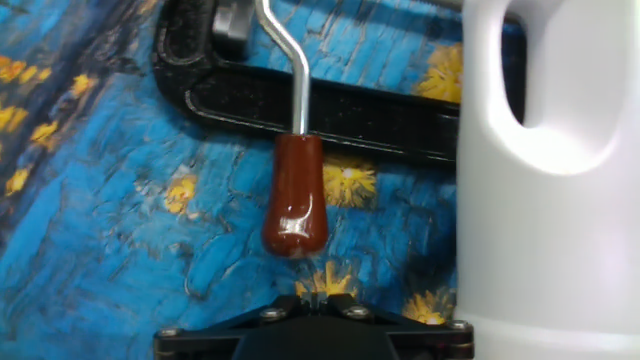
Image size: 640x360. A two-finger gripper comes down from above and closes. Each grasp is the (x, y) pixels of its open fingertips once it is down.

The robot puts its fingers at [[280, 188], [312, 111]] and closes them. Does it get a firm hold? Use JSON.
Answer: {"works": false, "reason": "finger_hits_object"}

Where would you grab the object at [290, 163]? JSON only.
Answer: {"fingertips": [[251, 198], [338, 202]]}

